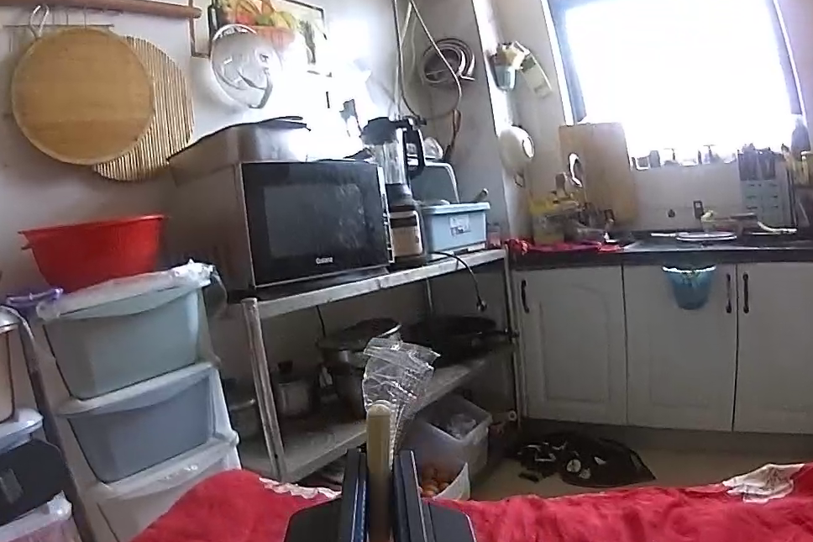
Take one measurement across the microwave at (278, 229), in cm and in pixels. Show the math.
True size ≈ 26.5 cm
Edge pixels: (266, 161), (289, 284)
Apparent size = √((289 − 266)² + (284 − 161)²) = 125 px
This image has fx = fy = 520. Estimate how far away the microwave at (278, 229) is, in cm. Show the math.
Distance = focal length × true size ÷ apparent size = 520 × 26.5 ÷ 125 = 110.2 cm
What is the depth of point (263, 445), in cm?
116.2
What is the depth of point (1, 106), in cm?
83.4
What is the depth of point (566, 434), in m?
1.91
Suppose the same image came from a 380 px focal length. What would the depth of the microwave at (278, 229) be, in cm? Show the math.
Distance = focal length × true size ÷ apparent size = 380 × 26.5 ÷ 125 = 80.6 cm
